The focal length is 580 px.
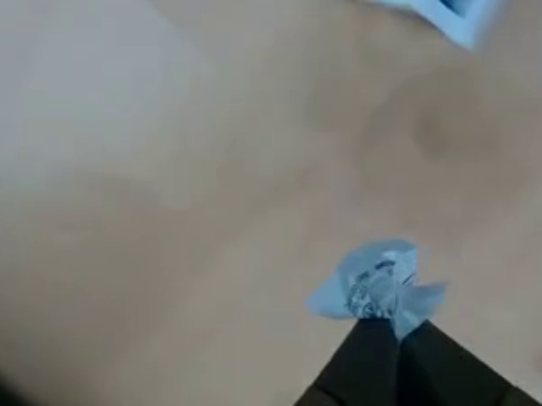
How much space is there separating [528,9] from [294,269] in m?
0.09

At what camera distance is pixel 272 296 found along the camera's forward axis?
172 millimetres

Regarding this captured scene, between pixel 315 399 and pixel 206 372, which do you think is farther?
pixel 206 372

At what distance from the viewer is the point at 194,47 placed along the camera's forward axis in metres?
0.15

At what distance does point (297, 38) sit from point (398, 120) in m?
0.03

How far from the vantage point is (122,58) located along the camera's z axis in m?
0.16

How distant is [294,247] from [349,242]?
0.02 meters

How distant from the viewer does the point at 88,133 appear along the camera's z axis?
0.534 ft

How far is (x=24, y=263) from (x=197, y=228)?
0.05 metres

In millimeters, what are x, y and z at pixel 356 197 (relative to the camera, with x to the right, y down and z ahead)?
(24, -1, 162)

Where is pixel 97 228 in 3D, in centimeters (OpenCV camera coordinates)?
(-4.8, 0.7, 17.0)

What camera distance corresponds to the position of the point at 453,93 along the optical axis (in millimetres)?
152

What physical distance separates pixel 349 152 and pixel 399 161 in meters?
0.01

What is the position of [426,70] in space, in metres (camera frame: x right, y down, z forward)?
(0.041, -0.035, 0.151)

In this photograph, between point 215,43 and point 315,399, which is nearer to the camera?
point 315,399

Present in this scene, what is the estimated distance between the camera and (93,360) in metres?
0.18

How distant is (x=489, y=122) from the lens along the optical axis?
15.3 centimetres

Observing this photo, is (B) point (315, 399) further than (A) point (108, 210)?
No

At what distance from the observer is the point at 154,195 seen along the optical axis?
16.6cm

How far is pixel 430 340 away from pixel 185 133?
0.314ft

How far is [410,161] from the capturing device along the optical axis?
6.21 inches
